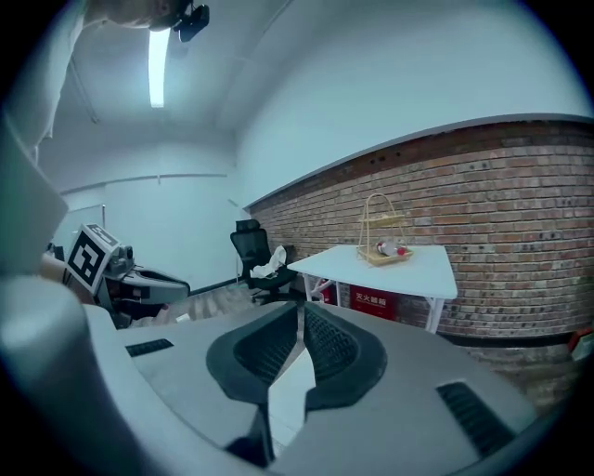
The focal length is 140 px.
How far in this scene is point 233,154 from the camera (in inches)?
98.85

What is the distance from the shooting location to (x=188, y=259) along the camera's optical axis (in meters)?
2.012

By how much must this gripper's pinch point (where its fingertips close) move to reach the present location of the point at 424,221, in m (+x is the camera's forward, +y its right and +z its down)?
(0.603, 0.795, -0.133)

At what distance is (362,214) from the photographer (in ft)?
3.389

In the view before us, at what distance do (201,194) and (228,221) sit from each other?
27.26 inches

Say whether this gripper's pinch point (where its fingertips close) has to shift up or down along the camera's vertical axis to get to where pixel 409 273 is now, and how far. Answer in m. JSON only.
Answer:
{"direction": "down", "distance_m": 0.098}

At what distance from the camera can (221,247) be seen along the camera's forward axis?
2381 mm

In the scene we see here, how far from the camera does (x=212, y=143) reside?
7.282 feet

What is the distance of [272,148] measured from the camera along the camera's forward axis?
5.109 ft

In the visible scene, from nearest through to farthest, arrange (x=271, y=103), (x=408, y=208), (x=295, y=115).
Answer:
1. (x=408, y=208)
2. (x=295, y=115)
3. (x=271, y=103)

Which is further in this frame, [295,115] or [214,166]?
[214,166]

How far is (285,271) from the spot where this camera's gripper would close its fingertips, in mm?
1572

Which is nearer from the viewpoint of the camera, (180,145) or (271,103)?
(271,103)

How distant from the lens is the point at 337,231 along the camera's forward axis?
1.230 meters

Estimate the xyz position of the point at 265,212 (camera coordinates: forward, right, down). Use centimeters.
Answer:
(215.0, -50.9, -34.5)

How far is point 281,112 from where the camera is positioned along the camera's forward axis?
132.6 centimetres

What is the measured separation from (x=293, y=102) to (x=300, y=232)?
1.442m

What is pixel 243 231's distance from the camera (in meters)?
1.721

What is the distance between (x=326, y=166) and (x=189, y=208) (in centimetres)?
230.2

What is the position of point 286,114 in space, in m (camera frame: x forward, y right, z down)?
(1.278, -0.135, -1.317)

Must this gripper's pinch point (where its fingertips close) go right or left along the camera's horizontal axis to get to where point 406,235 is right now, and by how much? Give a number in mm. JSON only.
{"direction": "right", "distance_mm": 725}

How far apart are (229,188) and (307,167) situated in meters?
1.936

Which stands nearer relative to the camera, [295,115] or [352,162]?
[352,162]

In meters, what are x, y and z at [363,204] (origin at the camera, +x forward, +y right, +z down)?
(1.016, 0.497, -0.227)

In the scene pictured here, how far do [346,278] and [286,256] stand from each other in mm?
1229

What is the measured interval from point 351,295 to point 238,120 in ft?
10.786

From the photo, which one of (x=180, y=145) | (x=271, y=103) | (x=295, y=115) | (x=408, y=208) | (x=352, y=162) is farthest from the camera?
(x=180, y=145)
